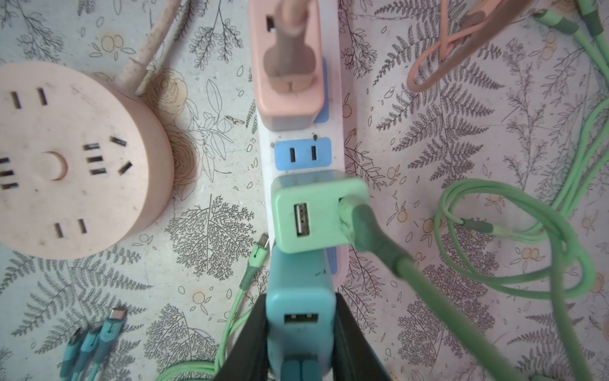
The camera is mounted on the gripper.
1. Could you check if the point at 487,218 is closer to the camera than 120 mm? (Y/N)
N
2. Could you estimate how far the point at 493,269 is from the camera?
The point at 493,269 sits about 183 mm away.
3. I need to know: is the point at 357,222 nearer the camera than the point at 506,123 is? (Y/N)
Y
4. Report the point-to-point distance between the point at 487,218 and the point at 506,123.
It comes to 72 mm.
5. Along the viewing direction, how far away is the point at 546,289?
I'd say 191 mm.
